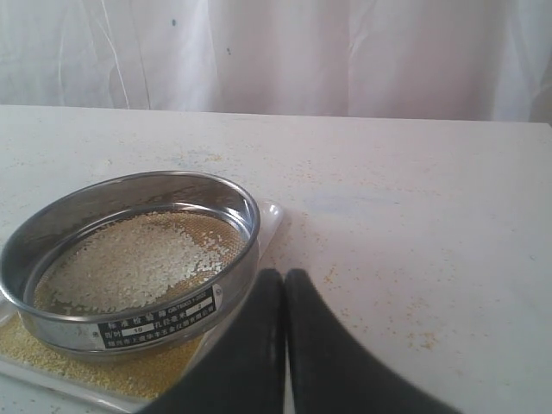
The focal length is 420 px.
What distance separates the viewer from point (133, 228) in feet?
1.479

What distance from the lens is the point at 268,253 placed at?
0.418 meters

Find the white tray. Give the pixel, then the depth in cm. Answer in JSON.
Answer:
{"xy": [269, 216], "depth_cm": 46.9}

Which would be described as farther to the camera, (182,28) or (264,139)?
(182,28)

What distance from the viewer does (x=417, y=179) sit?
1.730 ft

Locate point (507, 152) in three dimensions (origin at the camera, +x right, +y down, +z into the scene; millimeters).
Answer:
(315, -51, 581)

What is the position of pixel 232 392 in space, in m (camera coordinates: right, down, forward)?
(-0.006, 0.030, 0.064)

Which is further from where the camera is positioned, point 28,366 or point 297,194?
point 297,194

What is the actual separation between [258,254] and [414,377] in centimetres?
15.5

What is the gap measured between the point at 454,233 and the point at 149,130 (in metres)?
0.498

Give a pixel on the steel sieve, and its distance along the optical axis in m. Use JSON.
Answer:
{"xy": [130, 260], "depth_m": 0.408}

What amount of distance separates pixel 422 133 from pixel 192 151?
346mm

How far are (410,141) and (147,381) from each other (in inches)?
18.91

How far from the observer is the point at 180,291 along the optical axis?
1.208 ft

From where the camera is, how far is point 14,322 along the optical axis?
0.357m

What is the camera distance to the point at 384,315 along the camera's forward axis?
13.61 inches

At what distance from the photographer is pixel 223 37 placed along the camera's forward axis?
0.760 m

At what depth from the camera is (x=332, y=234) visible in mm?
440

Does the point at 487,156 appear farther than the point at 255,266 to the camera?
Yes
